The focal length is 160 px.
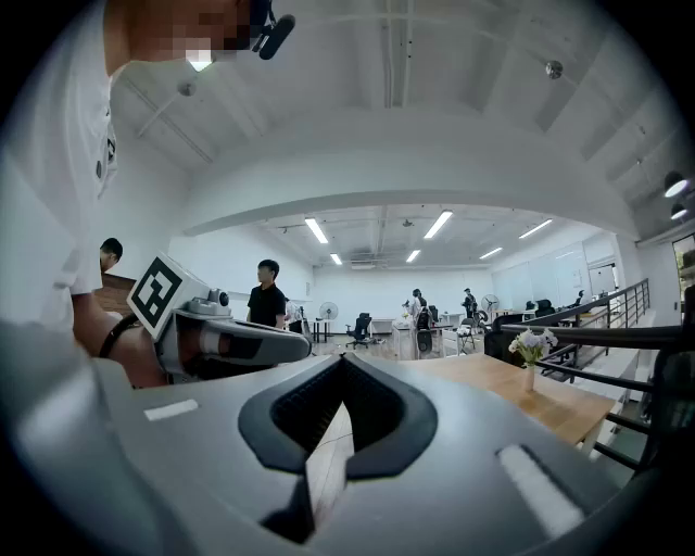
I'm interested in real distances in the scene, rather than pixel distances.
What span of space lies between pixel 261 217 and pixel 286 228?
2.182 m

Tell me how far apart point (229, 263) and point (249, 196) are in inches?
73.59

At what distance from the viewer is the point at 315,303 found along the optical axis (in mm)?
5823

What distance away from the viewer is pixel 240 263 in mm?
3015

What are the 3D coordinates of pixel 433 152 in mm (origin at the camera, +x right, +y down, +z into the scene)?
(837, -1178, 1252)

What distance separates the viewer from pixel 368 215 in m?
3.783

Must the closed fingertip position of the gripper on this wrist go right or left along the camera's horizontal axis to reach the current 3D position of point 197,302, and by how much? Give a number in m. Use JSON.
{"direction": "left", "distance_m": 0.140}

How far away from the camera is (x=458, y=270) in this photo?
546.1 cm

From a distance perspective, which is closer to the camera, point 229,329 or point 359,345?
point 229,329

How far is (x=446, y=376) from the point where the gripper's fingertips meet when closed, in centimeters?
121.4

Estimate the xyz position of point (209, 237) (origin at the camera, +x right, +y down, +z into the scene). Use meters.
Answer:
(-2.315, -0.637, 2.255)

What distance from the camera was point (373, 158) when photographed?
131.8 centimetres

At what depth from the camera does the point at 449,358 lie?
120.9cm

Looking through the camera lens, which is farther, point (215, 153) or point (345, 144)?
point (215, 153)

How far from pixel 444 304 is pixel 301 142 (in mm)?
6147

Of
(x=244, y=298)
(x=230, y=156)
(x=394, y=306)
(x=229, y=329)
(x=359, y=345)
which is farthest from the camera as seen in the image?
(x=394, y=306)

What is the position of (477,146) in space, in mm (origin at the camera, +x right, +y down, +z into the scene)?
(1405, -1390, 1206)

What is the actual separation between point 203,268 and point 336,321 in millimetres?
4319

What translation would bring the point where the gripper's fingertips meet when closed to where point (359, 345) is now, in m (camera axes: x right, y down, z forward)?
(0.419, 2.139, 4.731)

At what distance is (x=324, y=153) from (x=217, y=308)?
5.742 ft

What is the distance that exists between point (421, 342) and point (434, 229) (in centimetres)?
238.5

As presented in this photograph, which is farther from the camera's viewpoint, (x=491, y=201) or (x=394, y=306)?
(x=394, y=306)

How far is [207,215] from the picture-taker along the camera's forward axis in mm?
1515

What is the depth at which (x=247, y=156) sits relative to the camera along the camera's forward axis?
1555mm

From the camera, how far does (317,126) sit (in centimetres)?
145.8

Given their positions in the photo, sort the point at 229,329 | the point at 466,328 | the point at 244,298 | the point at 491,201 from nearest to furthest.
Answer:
the point at 229,329, the point at 491,201, the point at 244,298, the point at 466,328

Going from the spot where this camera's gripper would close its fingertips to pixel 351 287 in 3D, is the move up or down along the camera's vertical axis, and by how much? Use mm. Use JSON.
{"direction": "down", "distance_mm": 378}
